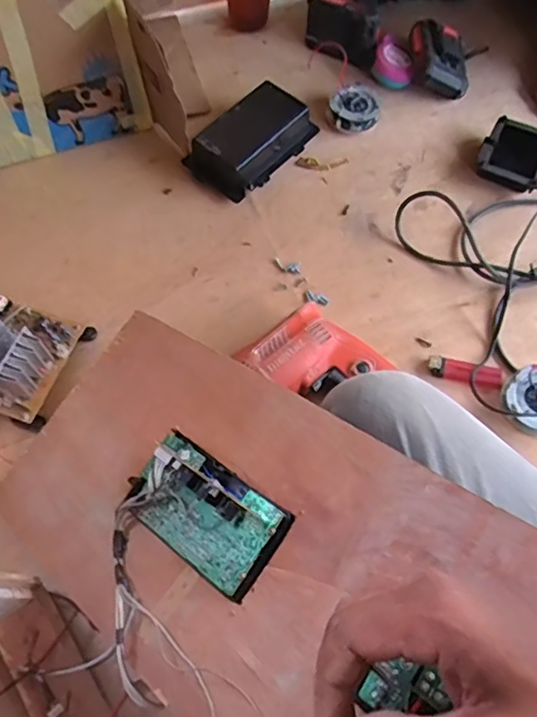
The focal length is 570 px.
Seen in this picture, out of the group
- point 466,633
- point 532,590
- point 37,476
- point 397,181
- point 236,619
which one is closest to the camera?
point 466,633

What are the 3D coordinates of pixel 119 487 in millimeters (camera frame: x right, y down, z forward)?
(-138, 119, 522)

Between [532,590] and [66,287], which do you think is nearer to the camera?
[532,590]

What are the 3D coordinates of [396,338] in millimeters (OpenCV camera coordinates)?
(147, -23, 650)

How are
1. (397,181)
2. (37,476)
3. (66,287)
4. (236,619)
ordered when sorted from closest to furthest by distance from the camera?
(236,619), (37,476), (66,287), (397,181)

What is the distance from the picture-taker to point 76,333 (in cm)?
64.0

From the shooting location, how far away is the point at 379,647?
10.18 inches

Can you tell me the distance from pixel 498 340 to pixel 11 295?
570 millimetres

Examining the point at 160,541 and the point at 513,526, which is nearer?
the point at 513,526

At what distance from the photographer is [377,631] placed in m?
0.261

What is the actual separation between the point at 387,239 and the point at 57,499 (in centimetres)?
47.6

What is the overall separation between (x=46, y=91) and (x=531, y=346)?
2.121ft

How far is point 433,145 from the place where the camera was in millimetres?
765

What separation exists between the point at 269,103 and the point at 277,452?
48.5 centimetres

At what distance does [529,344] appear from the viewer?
0.643 metres

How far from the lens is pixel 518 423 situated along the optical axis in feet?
1.931

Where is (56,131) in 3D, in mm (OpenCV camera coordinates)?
(-276, -294, 734)

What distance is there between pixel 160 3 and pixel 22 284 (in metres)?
0.483

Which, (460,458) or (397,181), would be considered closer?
(460,458)

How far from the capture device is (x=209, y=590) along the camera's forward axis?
441 mm

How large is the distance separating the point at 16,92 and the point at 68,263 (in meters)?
0.209

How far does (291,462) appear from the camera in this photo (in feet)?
1.529

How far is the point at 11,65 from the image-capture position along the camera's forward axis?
0.641 m
